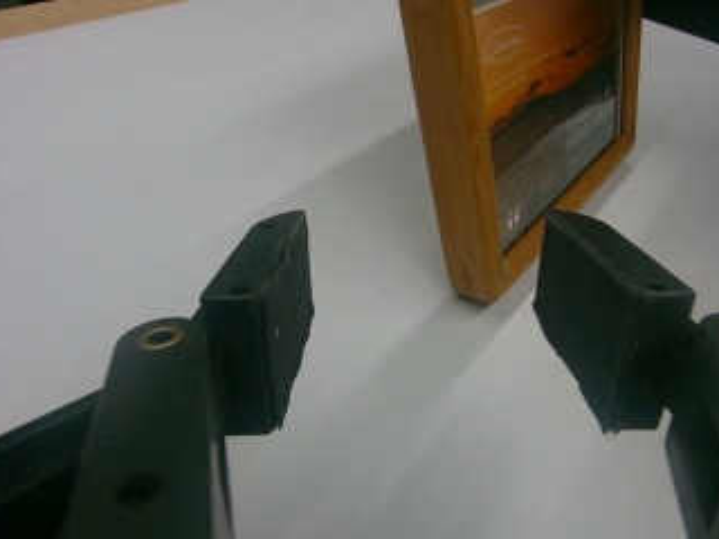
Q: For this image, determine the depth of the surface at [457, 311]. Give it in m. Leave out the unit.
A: 0.196
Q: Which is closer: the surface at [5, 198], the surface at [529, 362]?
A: surface at [529, 362]
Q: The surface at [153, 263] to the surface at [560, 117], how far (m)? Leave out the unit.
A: 0.183
